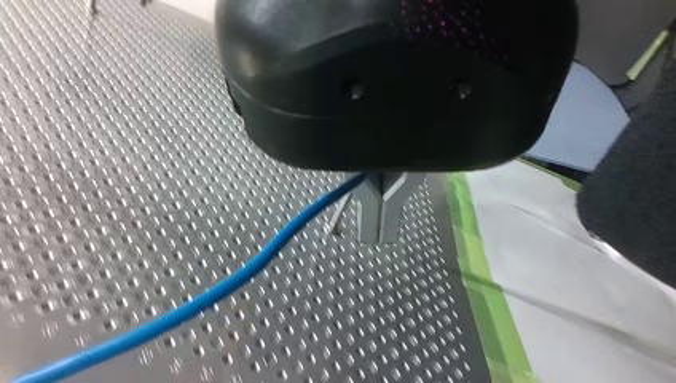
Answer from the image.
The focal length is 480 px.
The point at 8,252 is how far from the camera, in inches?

I'd estimate 13.1in.

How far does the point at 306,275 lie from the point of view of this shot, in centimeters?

The point at 306,275 sits about 43.5cm away.

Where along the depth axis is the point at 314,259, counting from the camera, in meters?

Roughly 0.457m.

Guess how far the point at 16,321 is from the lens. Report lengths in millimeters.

Approximately 299mm.

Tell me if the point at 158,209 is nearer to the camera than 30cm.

no

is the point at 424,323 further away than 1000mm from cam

no

